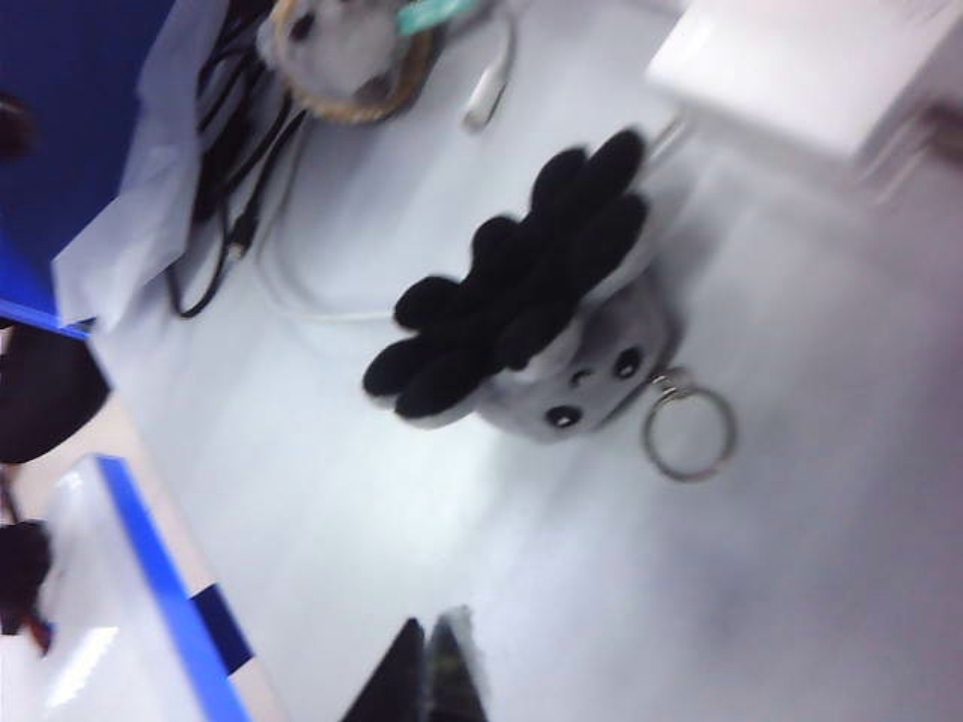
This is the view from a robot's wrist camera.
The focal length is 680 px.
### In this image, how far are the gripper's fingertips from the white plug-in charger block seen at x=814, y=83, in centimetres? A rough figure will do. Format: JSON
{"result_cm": 14}

